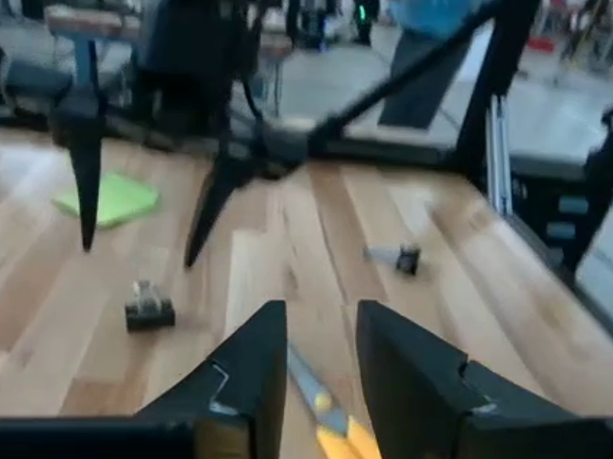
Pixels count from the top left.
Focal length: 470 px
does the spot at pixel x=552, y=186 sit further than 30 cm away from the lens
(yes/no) Yes
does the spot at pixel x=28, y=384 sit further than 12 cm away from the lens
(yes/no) Yes
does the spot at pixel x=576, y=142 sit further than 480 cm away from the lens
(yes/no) No
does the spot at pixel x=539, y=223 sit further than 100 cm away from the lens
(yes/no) No
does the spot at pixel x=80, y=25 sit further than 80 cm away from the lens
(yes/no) Yes
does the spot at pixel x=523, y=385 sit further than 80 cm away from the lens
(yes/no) No
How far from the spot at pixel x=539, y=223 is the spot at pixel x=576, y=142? 366 cm
